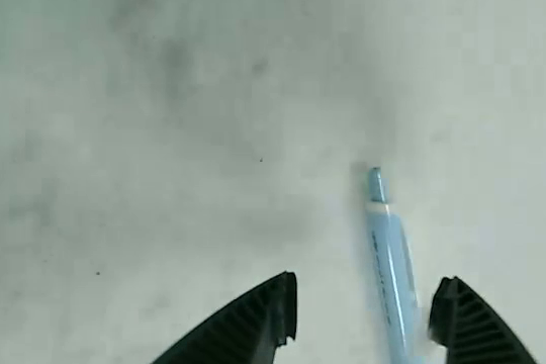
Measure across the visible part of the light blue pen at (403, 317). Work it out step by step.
Physical size ≈ 1.4 cm
Edges: (386, 321), (420, 315)
Size in pixels = √((420 − 386)² + (321 − 315)²) = 35 px
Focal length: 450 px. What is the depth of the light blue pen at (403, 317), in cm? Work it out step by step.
Distance = focal length × physical size / size in pixels = 450 × 1.4 / 35 = 18.0 cm
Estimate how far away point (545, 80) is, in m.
0.164
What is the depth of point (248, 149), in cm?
14.9
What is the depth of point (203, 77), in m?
0.140
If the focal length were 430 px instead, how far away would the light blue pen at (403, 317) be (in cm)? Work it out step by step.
Distance = focal length × physical size / size in pixels = 430 × 1.4 / 35 = 17.2 cm
